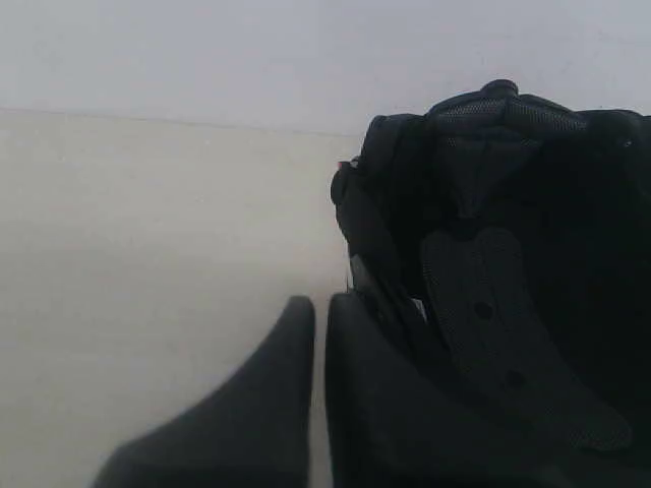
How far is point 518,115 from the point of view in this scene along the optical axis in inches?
11.46

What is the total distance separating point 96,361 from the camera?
1.062 ft

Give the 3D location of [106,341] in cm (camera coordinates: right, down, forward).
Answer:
(-14.5, 8.0, 33.8)

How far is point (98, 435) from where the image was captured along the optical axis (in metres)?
0.281

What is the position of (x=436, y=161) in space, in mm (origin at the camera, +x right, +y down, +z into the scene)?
(72, -38, 318)

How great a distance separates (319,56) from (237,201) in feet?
0.689

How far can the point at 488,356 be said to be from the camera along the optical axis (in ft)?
1.052

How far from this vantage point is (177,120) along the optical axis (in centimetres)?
64.4

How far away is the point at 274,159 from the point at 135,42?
20.9cm

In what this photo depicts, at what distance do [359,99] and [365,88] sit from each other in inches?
0.58

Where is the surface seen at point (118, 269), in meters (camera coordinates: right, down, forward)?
(-0.162, 0.039, 0.398)

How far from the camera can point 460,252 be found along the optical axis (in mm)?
363

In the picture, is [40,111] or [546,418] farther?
[40,111]

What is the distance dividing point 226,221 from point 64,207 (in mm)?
150

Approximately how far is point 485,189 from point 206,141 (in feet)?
1.213

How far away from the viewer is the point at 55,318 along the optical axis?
1.158 ft

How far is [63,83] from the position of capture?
0.620 m

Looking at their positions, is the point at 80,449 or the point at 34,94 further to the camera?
the point at 34,94

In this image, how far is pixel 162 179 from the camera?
1.705ft

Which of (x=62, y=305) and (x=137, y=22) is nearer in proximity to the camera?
(x=62, y=305)

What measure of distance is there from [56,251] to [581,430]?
39.6 centimetres
